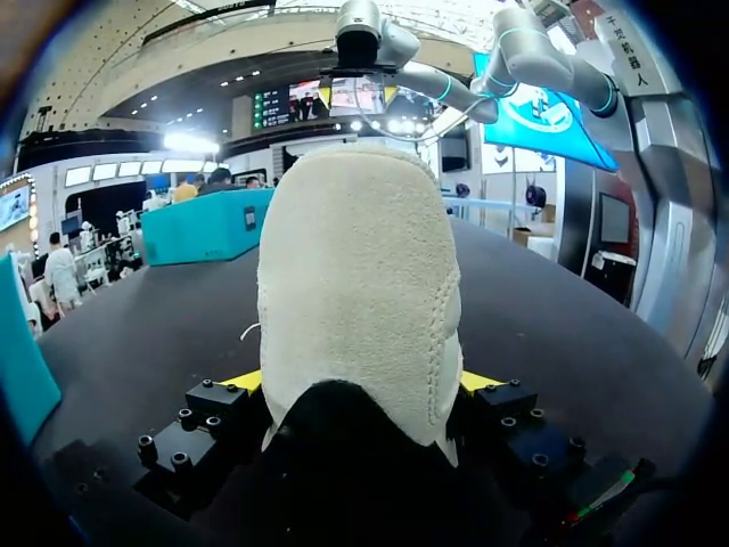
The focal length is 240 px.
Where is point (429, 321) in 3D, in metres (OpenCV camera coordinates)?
(0.017, 0.010, 0.057)

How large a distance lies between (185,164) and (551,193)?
302.99 inches

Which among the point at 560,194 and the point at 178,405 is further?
the point at 560,194

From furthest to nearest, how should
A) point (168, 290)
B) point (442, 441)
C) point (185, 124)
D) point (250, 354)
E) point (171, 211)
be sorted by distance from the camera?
point (185, 124) → point (171, 211) → point (168, 290) → point (250, 354) → point (442, 441)

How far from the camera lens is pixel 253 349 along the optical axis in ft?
0.576

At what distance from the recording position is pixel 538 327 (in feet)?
0.594

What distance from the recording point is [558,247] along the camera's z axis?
1429 millimetres

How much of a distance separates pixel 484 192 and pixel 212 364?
16.657ft

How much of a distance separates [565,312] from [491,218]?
4.397m

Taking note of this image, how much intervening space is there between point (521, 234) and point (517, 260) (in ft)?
5.851

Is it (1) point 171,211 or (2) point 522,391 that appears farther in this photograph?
(1) point 171,211

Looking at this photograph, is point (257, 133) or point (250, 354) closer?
point (250, 354)

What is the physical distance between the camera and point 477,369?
145 millimetres

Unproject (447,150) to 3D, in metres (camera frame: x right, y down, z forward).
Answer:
(1.999, -3.028, 4.855)

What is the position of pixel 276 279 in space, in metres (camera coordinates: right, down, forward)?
(-0.023, 0.000, 0.061)

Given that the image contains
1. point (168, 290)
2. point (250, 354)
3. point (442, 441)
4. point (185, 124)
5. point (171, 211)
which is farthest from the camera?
point (185, 124)

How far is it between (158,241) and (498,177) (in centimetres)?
474.6

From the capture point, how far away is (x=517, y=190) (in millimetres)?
3102

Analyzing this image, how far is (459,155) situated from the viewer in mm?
4685

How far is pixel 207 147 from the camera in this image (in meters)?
4.910

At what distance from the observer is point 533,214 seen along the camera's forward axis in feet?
7.508

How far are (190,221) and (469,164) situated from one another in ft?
18.082

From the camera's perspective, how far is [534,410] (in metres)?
0.057
